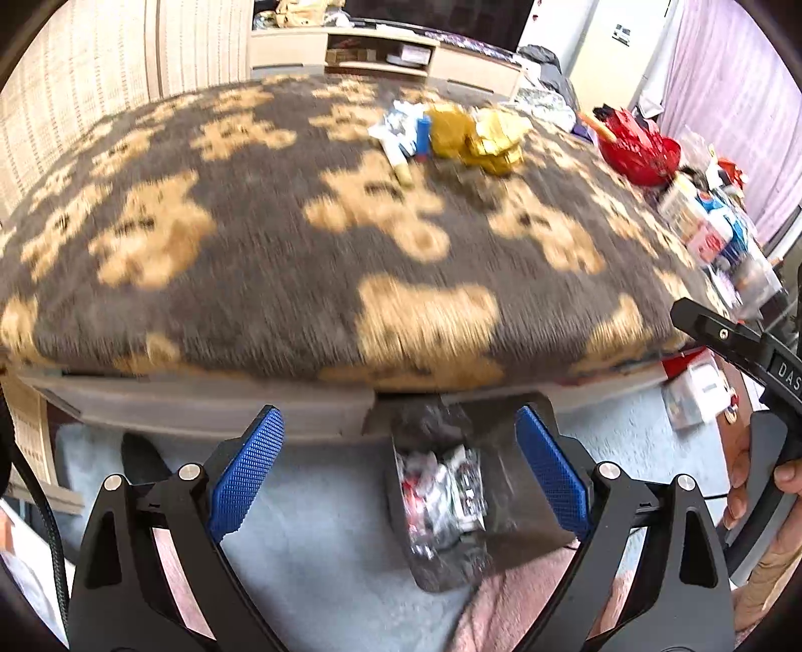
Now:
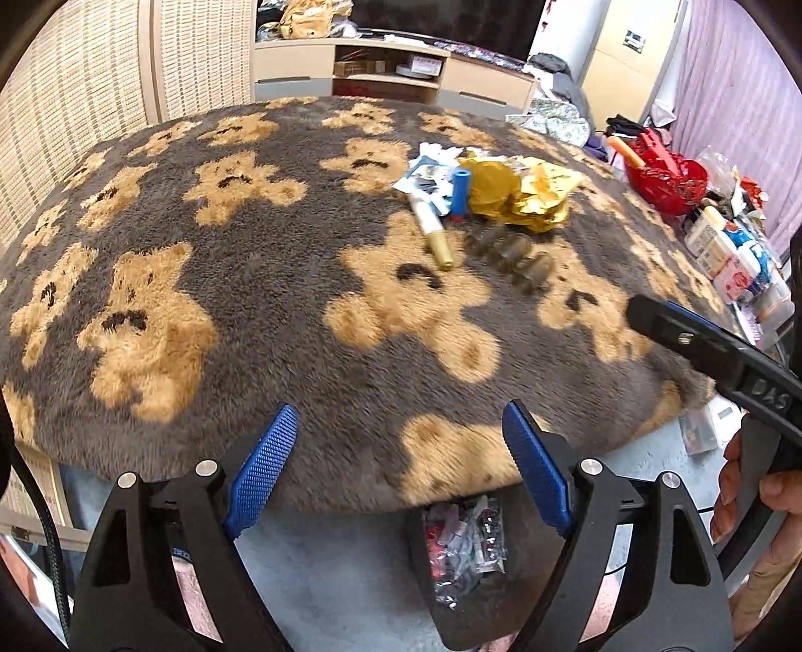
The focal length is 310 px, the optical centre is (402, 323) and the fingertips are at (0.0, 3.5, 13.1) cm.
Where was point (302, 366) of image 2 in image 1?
[281, 242]
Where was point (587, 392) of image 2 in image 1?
[537, 284]
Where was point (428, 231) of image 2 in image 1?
[395, 164]
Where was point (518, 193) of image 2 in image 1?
[473, 136]
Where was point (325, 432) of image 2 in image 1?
[294, 285]
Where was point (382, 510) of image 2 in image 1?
[338, 364]
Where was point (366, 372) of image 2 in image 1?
[333, 245]
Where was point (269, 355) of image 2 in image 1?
[255, 236]
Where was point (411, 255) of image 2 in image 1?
[379, 178]
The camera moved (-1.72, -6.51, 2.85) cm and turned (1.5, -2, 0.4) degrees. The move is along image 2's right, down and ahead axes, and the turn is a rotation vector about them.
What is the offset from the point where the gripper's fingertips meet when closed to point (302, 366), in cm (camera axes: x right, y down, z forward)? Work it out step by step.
Match in image 1: (281, 242)
Lens distortion: too large to triangulate
Estimated depth ≈ 14.5 cm
Right of the camera ≈ -4.9 cm
Down from the camera ≈ 2.1 cm
Offset = (right, down, depth) - fingertips = (-4.9, 2.1, 14.5) - (0.0, 3.5, 13.1) = (-4.9, -1.4, 1.4) cm
Would the fingertips close on that exact spot? no
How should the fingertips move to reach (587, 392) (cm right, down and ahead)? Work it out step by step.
Match in image 1: (537, 284)
Lens distortion: too large to triangulate
Estimated depth ≈ 16.4 cm
Right of the camera ≈ 11.5 cm
Down from the camera ≈ 4.3 cm
Offset = (right, down, depth) - fingertips = (11.5, 4.3, 16.4) - (0.0, 3.5, 13.1) = (11.5, 0.8, 3.3) cm
Would the fingertips close on that exact spot? no
